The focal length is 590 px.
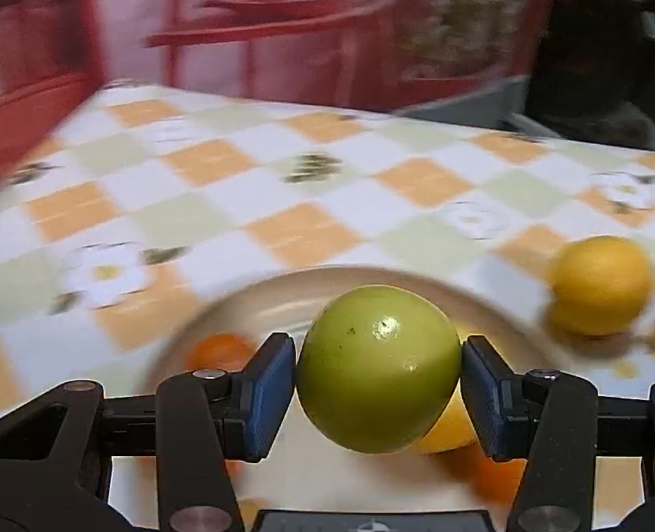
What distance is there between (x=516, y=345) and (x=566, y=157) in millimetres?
255

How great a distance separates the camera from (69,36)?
624mm

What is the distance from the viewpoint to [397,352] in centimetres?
13.6

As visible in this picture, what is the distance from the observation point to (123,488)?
220 millimetres

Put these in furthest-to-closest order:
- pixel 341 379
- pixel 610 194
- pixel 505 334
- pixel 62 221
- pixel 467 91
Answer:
pixel 467 91
pixel 610 194
pixel 62 221
pixel 505 334
pixel 341 379

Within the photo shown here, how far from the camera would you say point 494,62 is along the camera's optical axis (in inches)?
47.69

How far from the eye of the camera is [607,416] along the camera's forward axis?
0.091m

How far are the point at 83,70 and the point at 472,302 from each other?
0.590 m

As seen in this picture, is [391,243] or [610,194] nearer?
[391,243]

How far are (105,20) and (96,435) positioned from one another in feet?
2.249

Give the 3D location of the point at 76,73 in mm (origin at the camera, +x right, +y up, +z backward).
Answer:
(-315, 229, -658)

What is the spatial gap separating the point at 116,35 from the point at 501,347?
2.023 ft

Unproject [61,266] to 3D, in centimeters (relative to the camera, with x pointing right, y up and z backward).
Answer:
(-15.7, -0.3, -32.5)

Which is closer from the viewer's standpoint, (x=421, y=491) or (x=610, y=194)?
(x=421, y=491)

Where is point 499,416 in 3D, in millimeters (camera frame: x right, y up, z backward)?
(31, -28, -104)

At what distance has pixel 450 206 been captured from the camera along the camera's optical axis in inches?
15.61

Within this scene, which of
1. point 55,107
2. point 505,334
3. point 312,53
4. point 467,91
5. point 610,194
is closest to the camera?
point 505,334

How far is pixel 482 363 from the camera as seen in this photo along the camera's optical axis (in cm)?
12.8

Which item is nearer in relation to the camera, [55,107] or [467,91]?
[55,107]

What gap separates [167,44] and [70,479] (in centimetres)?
75.7

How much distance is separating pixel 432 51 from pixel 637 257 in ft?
2.904

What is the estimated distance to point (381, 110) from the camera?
107.0 centimetres

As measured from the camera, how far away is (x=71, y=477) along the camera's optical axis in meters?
0.071
